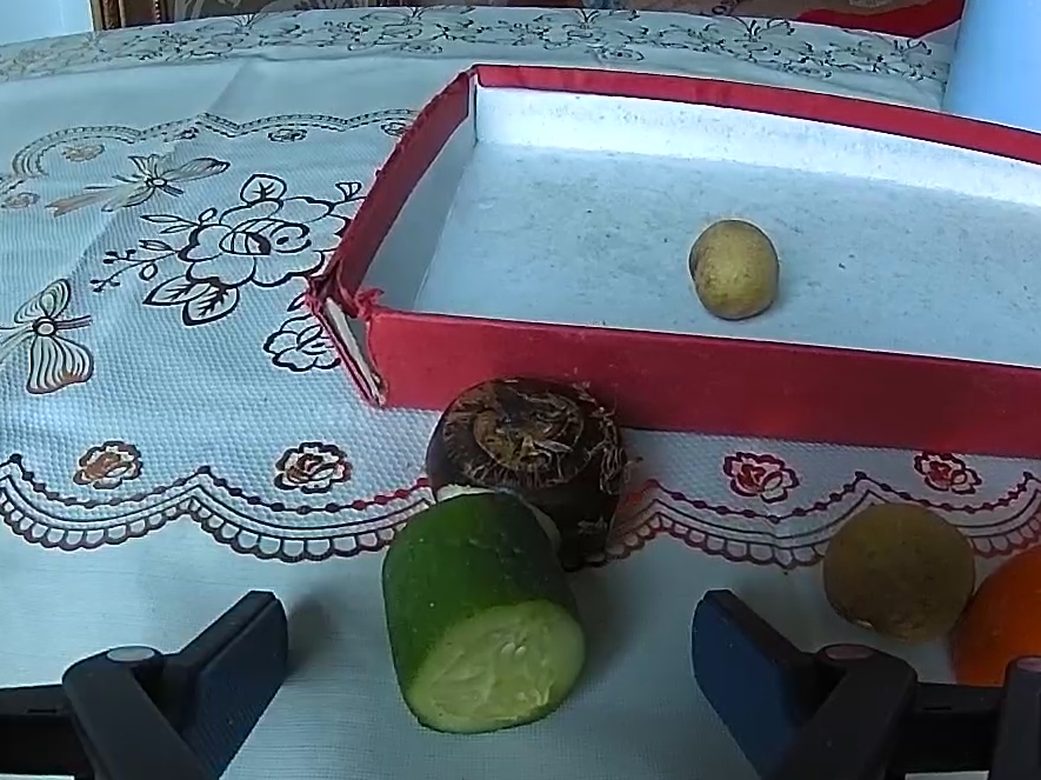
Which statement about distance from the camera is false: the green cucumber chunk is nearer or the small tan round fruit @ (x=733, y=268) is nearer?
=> the small tan round fruit is nearer
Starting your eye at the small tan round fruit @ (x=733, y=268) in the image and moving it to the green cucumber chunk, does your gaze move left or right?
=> left
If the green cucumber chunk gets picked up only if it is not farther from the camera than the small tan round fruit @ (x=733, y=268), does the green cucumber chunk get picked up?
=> yes
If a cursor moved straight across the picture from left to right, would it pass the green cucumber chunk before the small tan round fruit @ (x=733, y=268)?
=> yes
